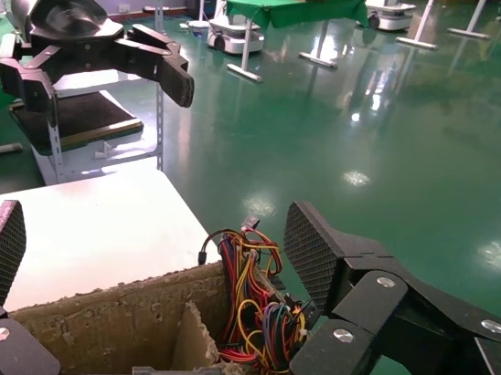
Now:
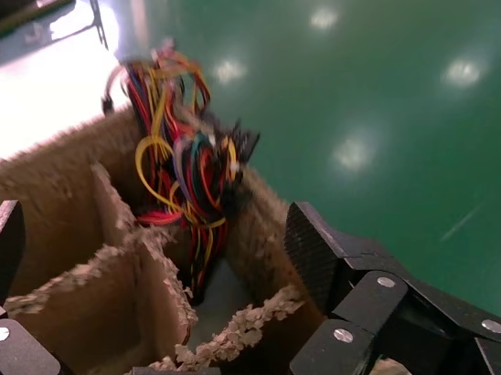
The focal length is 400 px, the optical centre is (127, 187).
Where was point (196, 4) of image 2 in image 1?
[244, 150]
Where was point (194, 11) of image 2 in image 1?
[242, 156]
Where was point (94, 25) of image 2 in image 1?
[156, 153]
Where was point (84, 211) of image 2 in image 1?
[165, 334]
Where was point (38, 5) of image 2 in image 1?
[111, 127]
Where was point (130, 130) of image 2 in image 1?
[217, 279]
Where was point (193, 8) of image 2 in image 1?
[241, 153]
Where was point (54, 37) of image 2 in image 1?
[119, 157]
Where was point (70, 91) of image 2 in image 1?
[138, 215]
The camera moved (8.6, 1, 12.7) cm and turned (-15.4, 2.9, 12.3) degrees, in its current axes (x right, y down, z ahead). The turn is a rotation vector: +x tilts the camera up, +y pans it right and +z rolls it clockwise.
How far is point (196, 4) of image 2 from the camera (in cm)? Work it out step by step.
In image 1: (244, 150)
Lens distortion: small
Without the rotation = (244, 150) rotated by (15.4, -2.9, -12.3) degrees = (207, 14)
Shift in x = 207 − 196 = 11 px
Pixels from centre = 207 − 127 = 80 px
Depth = (focal length × move right − pixels from centre × move ahead) / shift = (400 × 8.6 − 80 × 12.7) / 11 = (3440 − 1016) / 11 = 2424 / 11 = 220.4 cm
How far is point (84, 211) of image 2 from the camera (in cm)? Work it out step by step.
In image 1: (165, 334)
Lens distortion: small
Without the rotation = (165, 334) rotated by (15.4, -2.9, -12.3) degrees = (161, 212)
Shift in x = 161 − 84 = 77 px
Pixels from centre = 161 − 127 = 34 px
Depth = (focal length × move right − pixels from centre × move ahead) / shift = (400 × 8.6 − 34 × 12.7) / 77 = (3440 − 431.8) / 77 = 3008.2 / 77 = 39.1 cm
